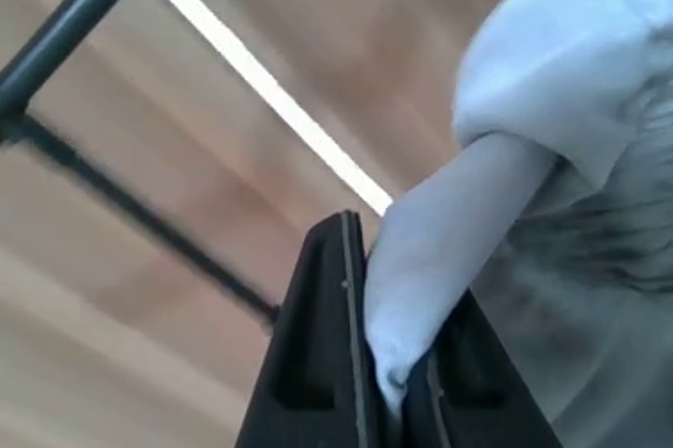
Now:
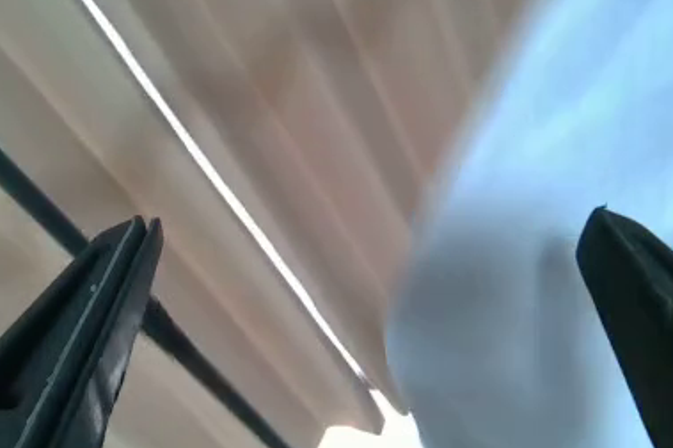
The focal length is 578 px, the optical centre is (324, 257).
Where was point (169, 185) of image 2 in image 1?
[306, 189]
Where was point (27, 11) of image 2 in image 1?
[149, 45]
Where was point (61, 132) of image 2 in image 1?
[197, 155]
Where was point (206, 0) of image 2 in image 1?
out of view
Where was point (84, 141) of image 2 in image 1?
[219, 159]
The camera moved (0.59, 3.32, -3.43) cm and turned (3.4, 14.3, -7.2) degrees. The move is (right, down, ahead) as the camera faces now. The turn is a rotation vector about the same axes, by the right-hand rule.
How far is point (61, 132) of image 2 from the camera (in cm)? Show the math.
Same point in image 1: (197, 155)
Lens distortion: small
Without the rotation = (197, 155) rotated by (-3.4, -14.3, 7.2) degrees = (49, 157)
Shift in y = 157 − 132 = 25 px
Pixels from centre = 157 − 257 = -100 px
Depth = (focal length × move down − pixels from centre × move ahead) / shift = (578 × 3.32 − (-100) × (-3.43)) / 25 = (1918.96 − 343) / 25 = 1575.96 / 25 = 63.0 cm
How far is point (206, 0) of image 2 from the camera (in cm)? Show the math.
Same point in image 1: out of view, so can't triangulate
Estimated depth ≈ 58.8 cm
